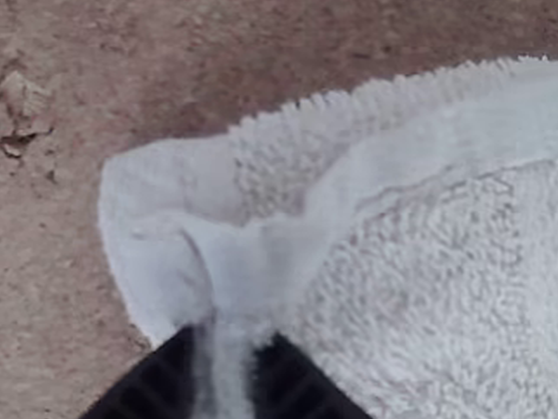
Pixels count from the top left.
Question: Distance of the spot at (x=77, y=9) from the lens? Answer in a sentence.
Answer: In camera coordinates, the spot at (x=77, y=9) has a depth of 5.1in.

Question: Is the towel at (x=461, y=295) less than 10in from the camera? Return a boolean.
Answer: True

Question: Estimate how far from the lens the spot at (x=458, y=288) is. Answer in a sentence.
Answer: In camera coordinates, the spot at (x=458, y=288) has a depth of 5.3in.

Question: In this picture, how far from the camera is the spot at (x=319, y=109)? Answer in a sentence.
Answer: The spot at (x=319, y=109) appears at a camera distance of 5.2in.

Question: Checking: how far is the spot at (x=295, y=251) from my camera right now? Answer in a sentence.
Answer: The spot at (x=295, y=251) appears at a camera distance of 5.2in.

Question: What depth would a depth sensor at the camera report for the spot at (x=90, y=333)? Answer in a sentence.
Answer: The spot at (x=90, y=333) appears at a camera distance of 5.4in.

